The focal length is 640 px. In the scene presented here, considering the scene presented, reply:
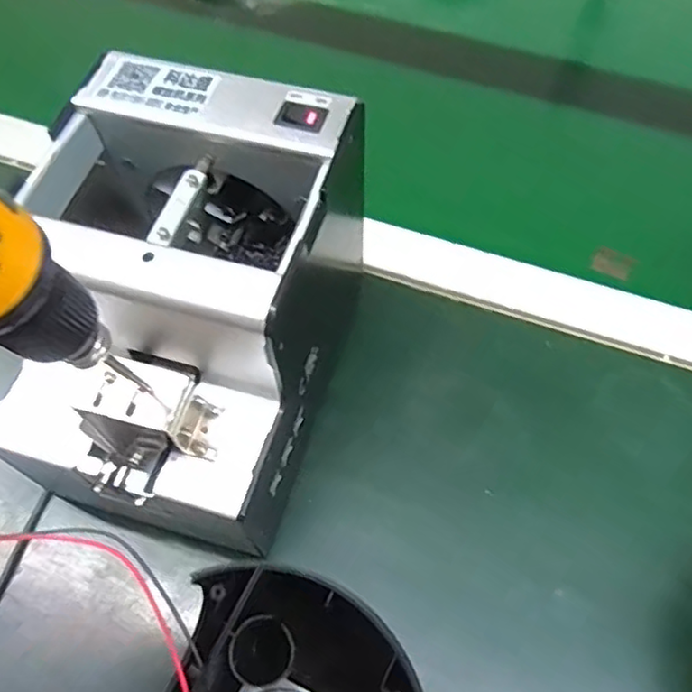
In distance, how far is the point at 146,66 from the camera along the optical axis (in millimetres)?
297

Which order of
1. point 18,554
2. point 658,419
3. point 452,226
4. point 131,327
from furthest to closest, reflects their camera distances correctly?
point 452,226 → point 658,419 → point 18,554 → point 131,327

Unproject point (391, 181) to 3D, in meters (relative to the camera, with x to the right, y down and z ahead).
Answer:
(0.038, -0.139, 0.545)

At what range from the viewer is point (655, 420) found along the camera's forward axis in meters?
0.37

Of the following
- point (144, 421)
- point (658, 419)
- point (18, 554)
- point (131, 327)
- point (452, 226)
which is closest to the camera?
point (144, 421)

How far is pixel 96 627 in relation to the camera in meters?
0.31

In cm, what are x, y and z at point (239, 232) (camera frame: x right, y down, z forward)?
(-5.5, -5.8, 33.3)

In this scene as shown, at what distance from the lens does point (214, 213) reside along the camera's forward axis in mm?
327

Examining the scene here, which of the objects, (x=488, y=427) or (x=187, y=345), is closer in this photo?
(x=187, y=345)

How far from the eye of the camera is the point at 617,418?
37.1 cm

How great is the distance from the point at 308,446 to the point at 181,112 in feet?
0.59

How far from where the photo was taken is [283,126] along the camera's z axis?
278mm

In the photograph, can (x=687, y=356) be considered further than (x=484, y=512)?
Yes

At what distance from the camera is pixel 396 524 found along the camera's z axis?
33.9 centimetres

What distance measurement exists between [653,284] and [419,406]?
0.25 m

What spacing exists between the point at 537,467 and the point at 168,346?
21.0 cm

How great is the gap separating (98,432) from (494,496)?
20.6 centimetres

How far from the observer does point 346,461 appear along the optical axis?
13.86 inches

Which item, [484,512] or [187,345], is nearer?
[187,345]

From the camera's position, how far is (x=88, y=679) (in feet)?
0.99

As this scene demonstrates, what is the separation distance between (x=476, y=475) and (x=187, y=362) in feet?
0.56

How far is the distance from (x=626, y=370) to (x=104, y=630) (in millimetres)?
322

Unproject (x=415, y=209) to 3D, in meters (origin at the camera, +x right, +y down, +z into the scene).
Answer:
(0.059, -0.116, 0.549)
